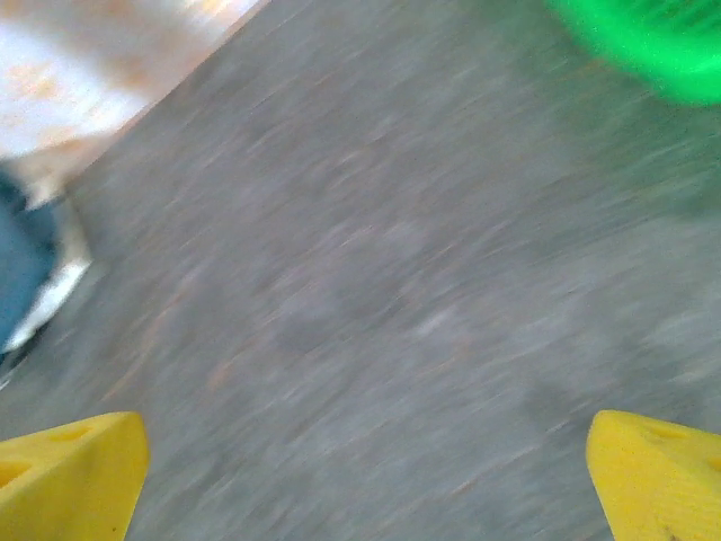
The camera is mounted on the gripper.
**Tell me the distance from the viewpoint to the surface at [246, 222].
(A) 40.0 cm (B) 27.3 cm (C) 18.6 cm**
A

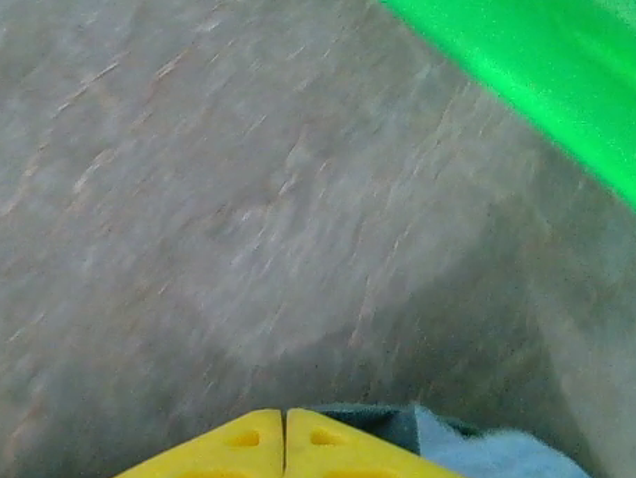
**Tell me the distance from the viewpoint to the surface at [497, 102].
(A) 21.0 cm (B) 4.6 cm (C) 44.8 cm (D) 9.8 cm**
A

